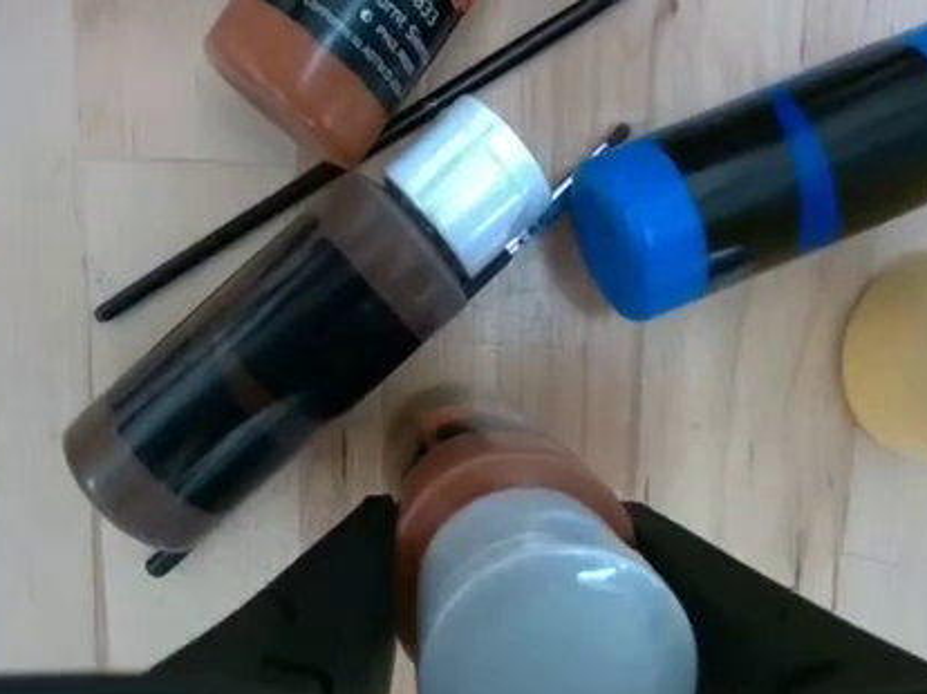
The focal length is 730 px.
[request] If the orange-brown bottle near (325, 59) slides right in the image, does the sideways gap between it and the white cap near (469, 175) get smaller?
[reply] yes
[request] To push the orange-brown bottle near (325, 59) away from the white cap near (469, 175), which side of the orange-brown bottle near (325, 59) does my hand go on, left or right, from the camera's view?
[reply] right
